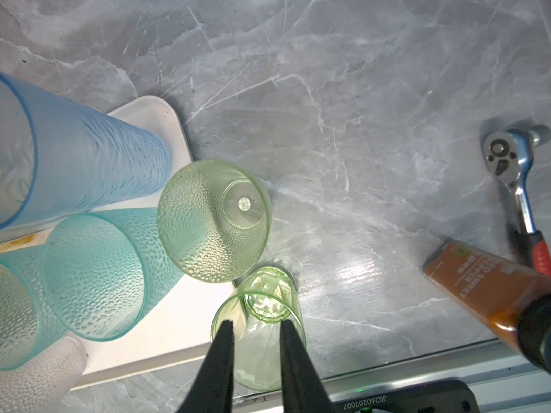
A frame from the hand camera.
Camera-wise, the spot at pixel 92,359 or the spot at pixel 207,38, which is closer? -> the spot at pixel 207,38
How far back from the lens is the spot at pixel 443,184? -> 22.5 centimetres
Report the depth value at the spot at pixel 503,106. -> 21.4 centimetres
Range to the spot at pixel 489,80? -> 21.3 centimetres
How far is the spot at pixel 302,269 from the spot at pixel 443,184? -> 15.2 centimetres
